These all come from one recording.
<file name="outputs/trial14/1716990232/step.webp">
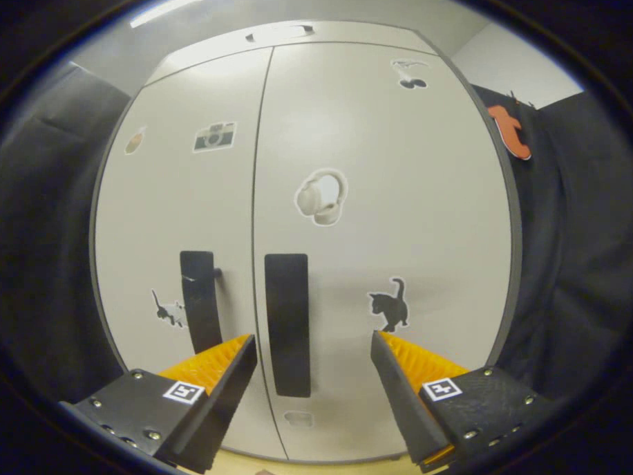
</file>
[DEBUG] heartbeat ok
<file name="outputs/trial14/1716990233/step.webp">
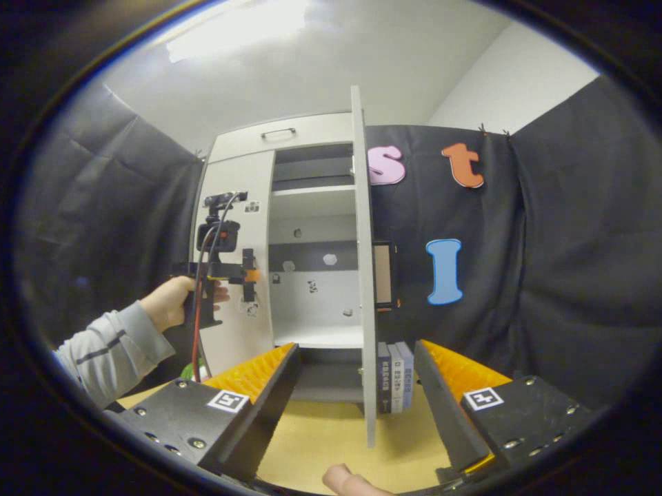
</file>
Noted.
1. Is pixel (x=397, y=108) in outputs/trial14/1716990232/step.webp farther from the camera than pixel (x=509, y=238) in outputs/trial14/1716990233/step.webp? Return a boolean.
False
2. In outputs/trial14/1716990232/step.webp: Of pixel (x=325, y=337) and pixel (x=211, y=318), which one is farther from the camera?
Pixel (x=325, y=337).
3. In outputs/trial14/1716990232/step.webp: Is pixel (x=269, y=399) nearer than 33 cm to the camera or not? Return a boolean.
True
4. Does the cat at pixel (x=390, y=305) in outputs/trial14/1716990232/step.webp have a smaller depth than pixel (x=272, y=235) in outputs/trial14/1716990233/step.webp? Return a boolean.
True
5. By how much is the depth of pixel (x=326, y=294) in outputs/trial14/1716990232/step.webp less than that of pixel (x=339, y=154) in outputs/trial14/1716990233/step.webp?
38.1 cm.
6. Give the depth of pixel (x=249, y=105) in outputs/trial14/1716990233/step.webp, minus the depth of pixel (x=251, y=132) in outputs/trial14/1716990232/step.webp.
113.0 cm.
